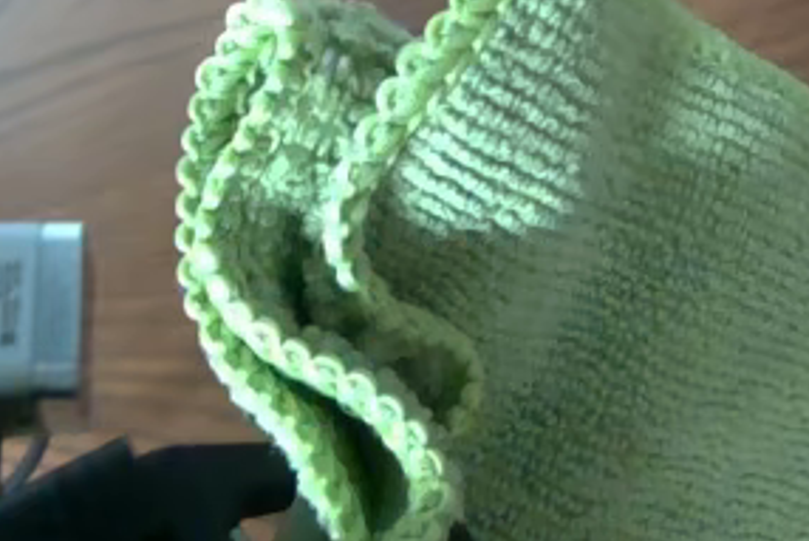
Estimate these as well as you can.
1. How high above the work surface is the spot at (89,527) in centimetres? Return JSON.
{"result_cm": 10.2}
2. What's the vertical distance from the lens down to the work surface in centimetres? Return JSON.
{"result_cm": 18.9}
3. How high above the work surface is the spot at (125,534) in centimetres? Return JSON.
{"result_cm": 9.5}
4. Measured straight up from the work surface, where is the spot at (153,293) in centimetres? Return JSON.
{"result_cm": 0.0}
